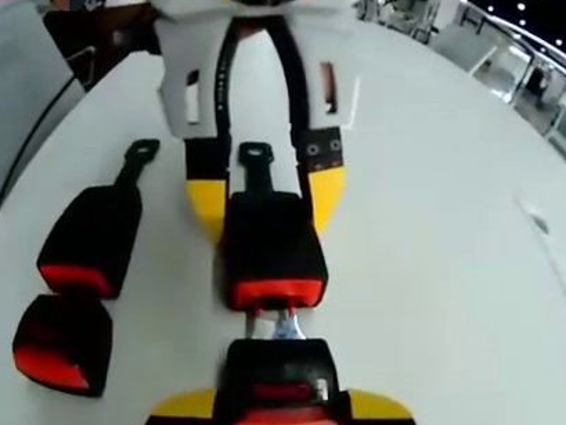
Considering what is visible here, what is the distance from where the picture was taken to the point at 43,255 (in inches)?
4.70

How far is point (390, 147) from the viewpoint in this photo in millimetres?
301

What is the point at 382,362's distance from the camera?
0.460ft

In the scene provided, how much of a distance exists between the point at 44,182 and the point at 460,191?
40.7 centimetres

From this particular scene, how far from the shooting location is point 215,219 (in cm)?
15.8

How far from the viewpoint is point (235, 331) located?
142 mm

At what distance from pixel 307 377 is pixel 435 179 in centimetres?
25.1

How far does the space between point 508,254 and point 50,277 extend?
14.28 inches

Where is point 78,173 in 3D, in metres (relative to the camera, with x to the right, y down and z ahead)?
(-0.178, -0.042, 0.212)

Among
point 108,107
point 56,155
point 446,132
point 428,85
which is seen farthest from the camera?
point 428,85

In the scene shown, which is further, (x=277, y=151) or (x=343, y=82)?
(x=277, y=151)

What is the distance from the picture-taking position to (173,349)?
0.129 metres

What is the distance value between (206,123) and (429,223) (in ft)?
0.623

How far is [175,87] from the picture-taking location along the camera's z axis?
12.3 centimetres

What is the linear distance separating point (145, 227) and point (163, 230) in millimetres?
13

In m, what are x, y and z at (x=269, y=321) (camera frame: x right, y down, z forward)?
(-0.007, 0.056, 0.142)

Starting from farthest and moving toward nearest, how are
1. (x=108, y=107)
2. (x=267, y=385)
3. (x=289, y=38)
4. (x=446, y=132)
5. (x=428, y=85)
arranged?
(x=428, y=85)
(x=446, y=132)
(x=108, y=107)
(x=289, y=38)
(x=267, y=385)

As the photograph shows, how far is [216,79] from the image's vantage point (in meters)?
0.127

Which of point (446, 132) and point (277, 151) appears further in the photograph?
point (446, 132)

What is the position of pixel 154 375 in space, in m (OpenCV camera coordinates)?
(-0.064, 0.078, 0.118)

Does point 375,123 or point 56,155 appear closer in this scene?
point 56,155

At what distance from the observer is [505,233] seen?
0.243 meters

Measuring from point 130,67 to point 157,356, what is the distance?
18.59 inches
